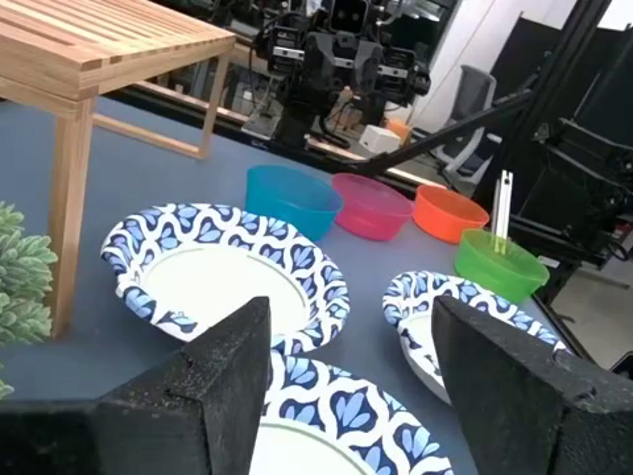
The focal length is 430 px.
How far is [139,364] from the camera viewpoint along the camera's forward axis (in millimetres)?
269

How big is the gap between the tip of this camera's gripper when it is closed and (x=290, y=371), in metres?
0.153

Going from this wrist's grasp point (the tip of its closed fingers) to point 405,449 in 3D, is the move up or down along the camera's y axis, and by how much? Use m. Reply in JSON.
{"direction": "down", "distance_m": 0.100}

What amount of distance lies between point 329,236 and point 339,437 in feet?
0.982

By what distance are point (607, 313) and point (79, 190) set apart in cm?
382.2

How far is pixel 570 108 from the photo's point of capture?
3.189m

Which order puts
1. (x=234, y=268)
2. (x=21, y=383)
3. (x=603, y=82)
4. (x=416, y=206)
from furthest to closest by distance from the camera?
(x=603, y=82), (x=416, y=206), (x=234, y=268), (x=21, y=383)

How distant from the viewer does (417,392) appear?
0.340 meters

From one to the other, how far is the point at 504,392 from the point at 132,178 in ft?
1.560

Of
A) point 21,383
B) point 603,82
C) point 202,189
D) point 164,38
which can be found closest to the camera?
point 21,383

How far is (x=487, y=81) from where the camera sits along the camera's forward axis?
2.340 m

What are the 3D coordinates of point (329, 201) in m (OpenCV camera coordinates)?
(0.015, -0.043, 0.510)

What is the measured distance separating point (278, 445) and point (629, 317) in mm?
3932

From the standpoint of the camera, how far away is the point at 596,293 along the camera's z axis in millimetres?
3489

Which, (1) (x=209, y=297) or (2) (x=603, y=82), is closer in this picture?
(1) (x=209, y=297)

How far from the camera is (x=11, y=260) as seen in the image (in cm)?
15.5

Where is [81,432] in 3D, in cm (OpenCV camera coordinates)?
(-1.9, 1.6, 3.4)

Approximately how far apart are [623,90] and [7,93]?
140.75 inches

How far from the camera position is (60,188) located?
0.213 m

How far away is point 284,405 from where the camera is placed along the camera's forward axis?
24.8 centimetres

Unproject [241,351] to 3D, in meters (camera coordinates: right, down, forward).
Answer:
(-0.013, 0.020, 0.075)

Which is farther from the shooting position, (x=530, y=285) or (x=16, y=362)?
(x=530, y=285)

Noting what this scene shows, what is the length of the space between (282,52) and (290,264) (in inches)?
12.08

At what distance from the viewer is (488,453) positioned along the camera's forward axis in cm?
7.9

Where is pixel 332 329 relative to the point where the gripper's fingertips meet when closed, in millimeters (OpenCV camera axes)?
(2, 46, 199)

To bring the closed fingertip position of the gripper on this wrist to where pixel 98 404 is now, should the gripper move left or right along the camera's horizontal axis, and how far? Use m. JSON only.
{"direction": "left", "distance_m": 0.027}

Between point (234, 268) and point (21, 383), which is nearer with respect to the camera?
point (21, 383)
